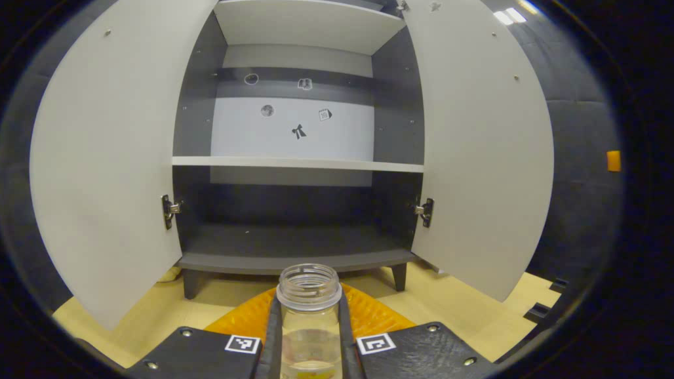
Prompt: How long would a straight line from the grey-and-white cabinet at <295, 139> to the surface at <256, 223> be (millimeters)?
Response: Approximately 304 mm

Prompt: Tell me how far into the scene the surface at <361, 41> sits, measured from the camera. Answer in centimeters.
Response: Approximately 52.7 cm

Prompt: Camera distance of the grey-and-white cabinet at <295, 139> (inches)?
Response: Approximately 23.8 in

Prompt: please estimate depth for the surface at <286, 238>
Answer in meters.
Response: Approximately 0.492 m

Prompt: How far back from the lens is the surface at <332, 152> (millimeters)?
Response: Approximately 646 mm

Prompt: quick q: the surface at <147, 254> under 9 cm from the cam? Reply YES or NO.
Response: NO

